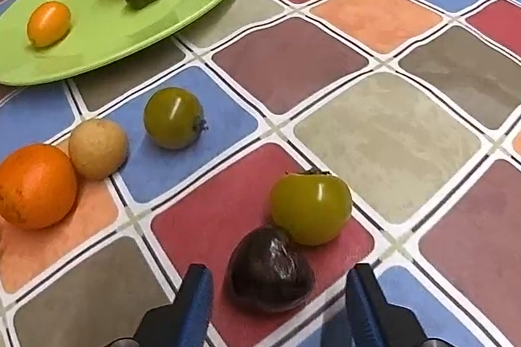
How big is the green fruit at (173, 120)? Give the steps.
True size ≈ 2.8 cm
Edges: (173, 87), (173, 150)
Size in the image = 150 - 87 = 63 px
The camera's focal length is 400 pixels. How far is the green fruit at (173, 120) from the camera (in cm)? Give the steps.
Depth = focal length · true size / size in the image = 400 · 2.8 / 63 = 17.8 cm
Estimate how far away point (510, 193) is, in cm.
15.2
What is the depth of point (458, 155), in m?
0.167
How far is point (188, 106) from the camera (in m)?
0.169
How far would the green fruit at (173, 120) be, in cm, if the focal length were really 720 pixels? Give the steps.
Depth = focal length · true size / size in the image = 720 · 2.8 / 63 = 32.0 cm
